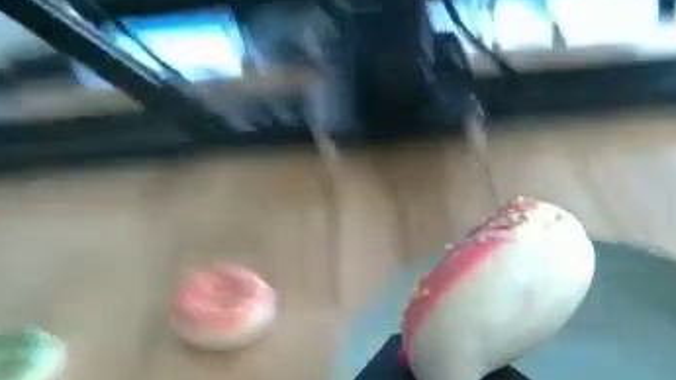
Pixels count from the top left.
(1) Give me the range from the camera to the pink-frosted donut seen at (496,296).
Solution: 86 mm
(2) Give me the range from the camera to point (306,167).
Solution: 446 mm
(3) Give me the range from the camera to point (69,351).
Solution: 312 mm
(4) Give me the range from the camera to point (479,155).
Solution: 430 mm
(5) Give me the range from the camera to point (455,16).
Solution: 455 mm
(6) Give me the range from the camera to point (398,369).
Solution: 87 mm
